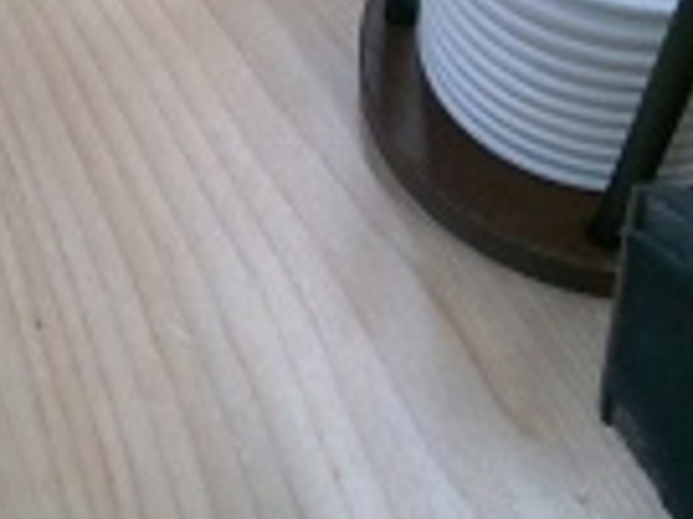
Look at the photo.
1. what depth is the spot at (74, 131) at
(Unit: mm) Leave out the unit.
240
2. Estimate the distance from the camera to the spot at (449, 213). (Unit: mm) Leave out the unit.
221
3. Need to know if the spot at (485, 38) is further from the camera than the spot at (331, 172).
No.
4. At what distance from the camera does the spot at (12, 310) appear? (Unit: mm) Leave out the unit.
218
